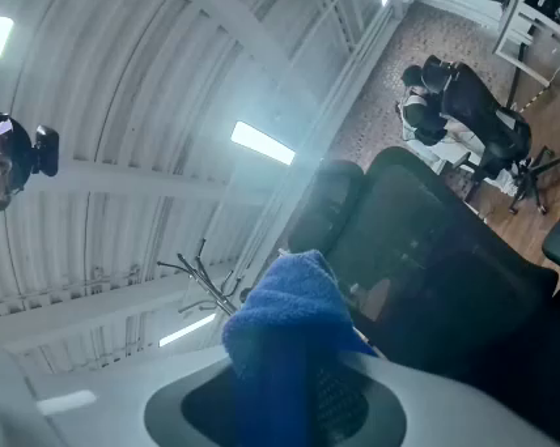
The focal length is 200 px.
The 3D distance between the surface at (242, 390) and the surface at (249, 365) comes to 0.014 m.
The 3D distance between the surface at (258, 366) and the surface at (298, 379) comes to 0.019 m.
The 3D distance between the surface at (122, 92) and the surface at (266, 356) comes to 1.828 m.
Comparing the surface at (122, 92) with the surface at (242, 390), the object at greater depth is the surface at (122, 92).
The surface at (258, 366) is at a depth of 0.072 m.
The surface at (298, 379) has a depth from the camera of 0.072 m.
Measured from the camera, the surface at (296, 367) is 0.073 m away.
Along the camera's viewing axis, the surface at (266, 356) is 0.074 m out.
